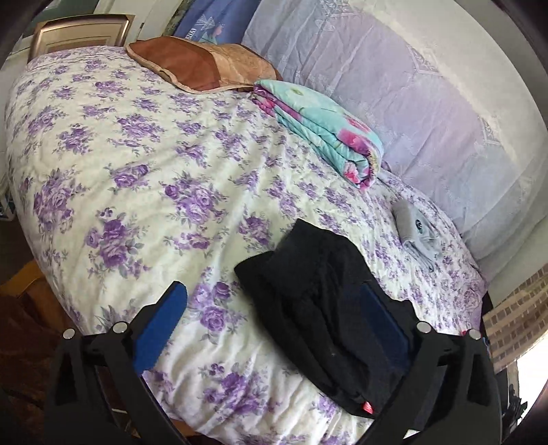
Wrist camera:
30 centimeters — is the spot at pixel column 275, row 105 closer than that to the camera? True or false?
false
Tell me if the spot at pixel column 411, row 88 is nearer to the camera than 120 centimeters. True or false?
true
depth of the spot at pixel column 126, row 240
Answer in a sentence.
I'd estimate 14 centimeters.
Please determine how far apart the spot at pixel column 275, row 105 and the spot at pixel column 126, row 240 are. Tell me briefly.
Estimated: 56 centimeters.
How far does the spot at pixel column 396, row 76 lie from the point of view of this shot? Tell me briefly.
Approximately 61 centimeters.
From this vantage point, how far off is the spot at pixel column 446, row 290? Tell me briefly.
About 61 centimeters from the camera.
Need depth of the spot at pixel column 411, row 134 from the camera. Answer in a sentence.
The spot at pixel column 411, row 134 sits about 71 centimeters away.
